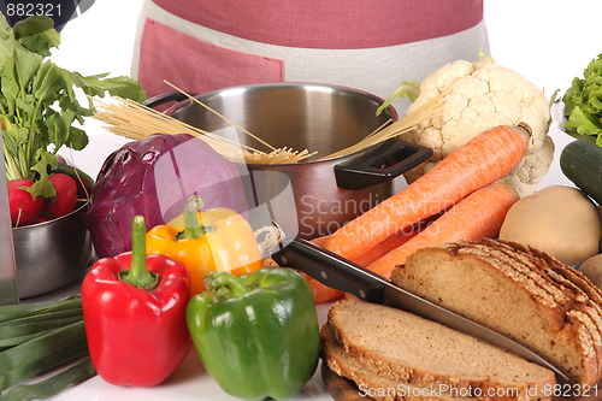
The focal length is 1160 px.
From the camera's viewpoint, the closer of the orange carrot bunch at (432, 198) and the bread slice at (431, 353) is the bread slice.
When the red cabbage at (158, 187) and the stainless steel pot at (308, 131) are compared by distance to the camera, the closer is the red cabbage.
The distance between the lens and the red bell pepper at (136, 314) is 95 cm.
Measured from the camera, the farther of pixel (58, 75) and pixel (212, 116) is pixel (212, 116).
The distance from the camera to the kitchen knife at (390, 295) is 102 cm.
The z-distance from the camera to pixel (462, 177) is 120 cm.
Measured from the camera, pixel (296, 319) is 94 cm away.
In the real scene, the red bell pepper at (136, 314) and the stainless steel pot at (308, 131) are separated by 40 cm, point to point.
